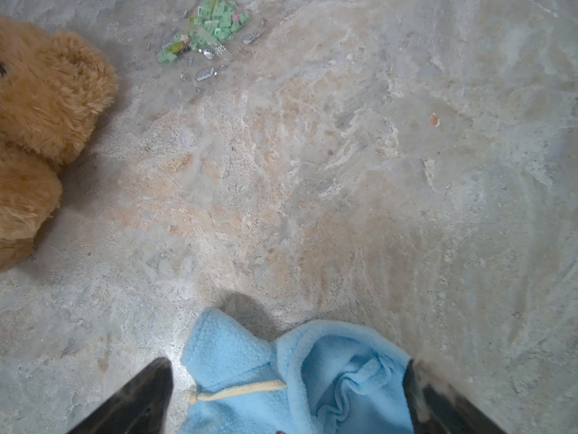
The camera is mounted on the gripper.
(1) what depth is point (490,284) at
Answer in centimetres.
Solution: 17.7 cm
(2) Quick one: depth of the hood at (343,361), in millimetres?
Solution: 166 mm
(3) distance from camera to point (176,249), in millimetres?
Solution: 215 mm
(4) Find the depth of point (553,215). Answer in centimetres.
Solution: 18.3 cm
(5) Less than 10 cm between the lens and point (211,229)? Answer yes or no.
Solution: No
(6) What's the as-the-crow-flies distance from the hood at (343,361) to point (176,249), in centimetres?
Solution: 16.2 cm
